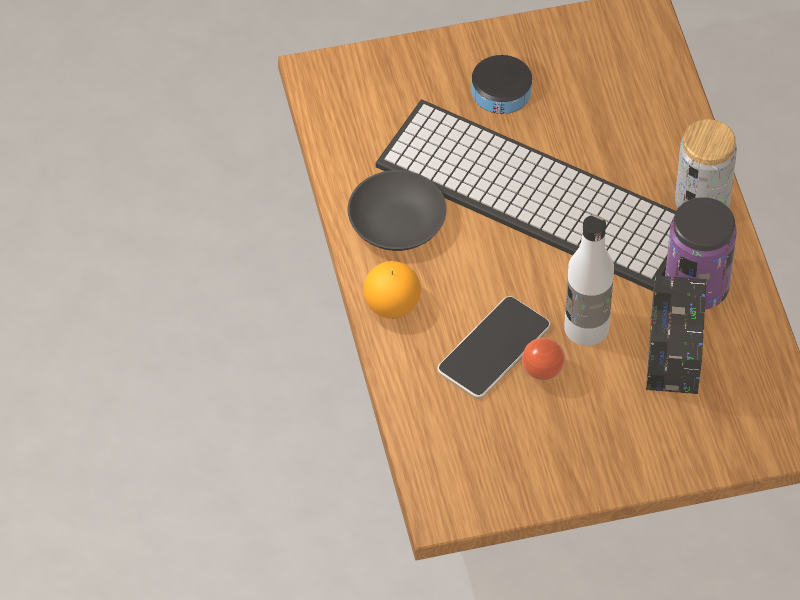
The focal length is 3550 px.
the depth at the box at column 676, row 334? 15.3 ft
How far is the keyboard at column 530, row 190 from the bowl at column 397, row 210? 0.6 ft
Calculate the distance from the box at column 676, row 334 to the ball at column 543, row 359. 0.6 ft
how far the spot at column 682, row 242 from the spot at column 746, row 182 3.6 ft
